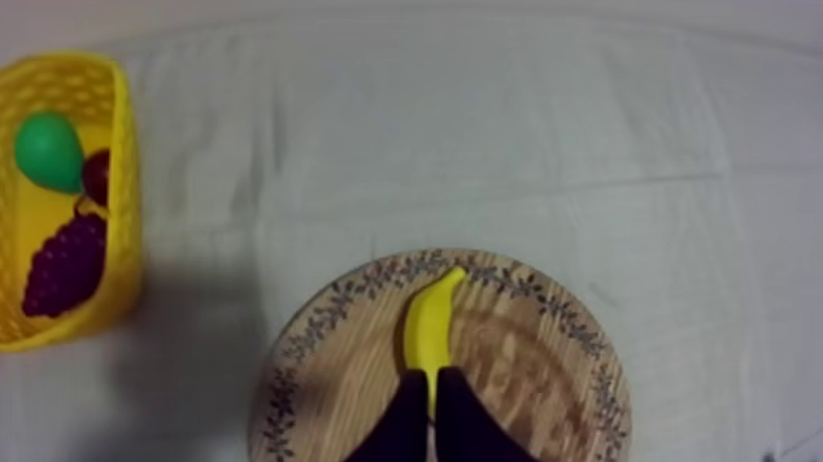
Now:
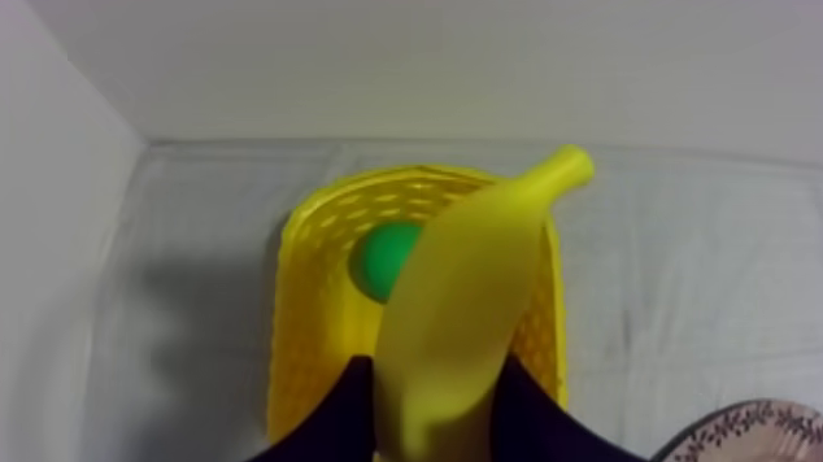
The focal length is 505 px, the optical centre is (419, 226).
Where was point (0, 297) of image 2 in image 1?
out of view
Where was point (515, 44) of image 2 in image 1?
out of view
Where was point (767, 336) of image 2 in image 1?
[433, 179]
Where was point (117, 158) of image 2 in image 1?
out of view
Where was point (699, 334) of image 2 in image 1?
[339, 181]
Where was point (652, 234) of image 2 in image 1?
[286, 88]
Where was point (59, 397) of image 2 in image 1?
out of view
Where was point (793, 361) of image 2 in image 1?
[473, 205]
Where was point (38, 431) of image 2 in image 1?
out of view
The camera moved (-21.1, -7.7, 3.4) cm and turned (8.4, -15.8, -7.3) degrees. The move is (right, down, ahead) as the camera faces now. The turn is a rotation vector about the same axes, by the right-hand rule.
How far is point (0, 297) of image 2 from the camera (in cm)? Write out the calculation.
In image 1: out of view, so can't triangulate
Depth ≈ 30.5 cm
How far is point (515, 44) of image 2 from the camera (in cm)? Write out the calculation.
In image 1: out of view, so can't triangulate
Depth ≈ 37.8 cm
